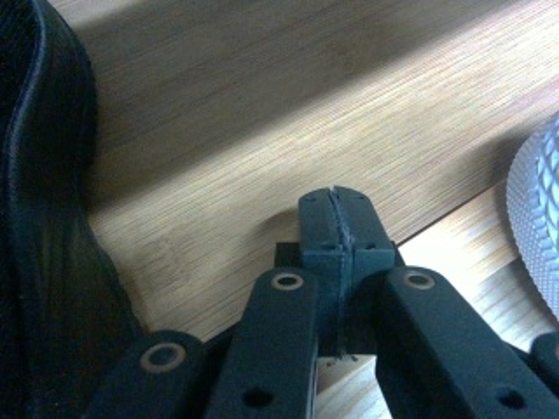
Point [388, 311] and point [439, 149]: which one is nearer to the camera? Point [388, 311]
Point [201, 189] and point [222, 346]: which one is nearer to the camera? Point [222, 346]
Point [205, 25] and point [367, 116]: which one is nearer to the camera? Point [367, 116]
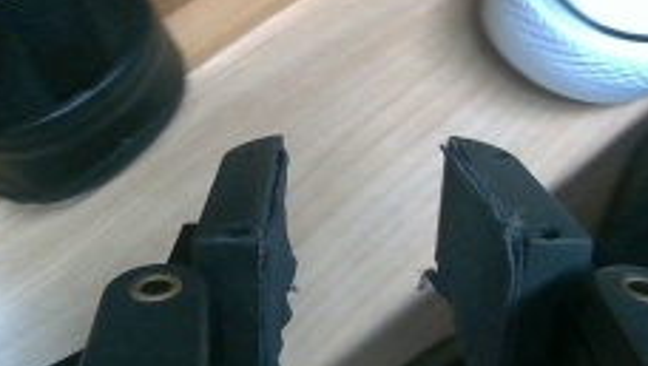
Point [189, 347] and point [328, 202]: which one is nearer to the camera? Point [189, 347]
Point [413, 95] and point [254, 305]: which one is nearer to the camera? Point [254, 305]
Point [163, 95] and point [584, 322]: which one is nearer to the camera? Point [584, 322]
